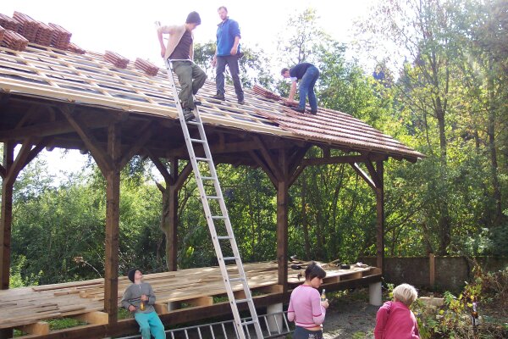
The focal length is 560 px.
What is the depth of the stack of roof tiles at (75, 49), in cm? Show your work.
Opposite edges: (67, 46), (86, 52)
True size: about 33.5 cm
Size in pixels = sqrt((86 - 67)^2 + (52 - 46)^2) = 20 px
Distance = focal length * true size / size in pixels = 560 * 33.5 / 20 = 938.0 cm
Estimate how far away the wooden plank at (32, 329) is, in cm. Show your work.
Opposite edges: (19, 328), (49, 326)
True size: about 30.9 cm
Size in pixels = sqrt((49 - 19)^2 + (328 - 326)^2) = 30 px
Distance = focal length * true size / size in pixels = 560 * 30.9 / 30 = 576.8 cm
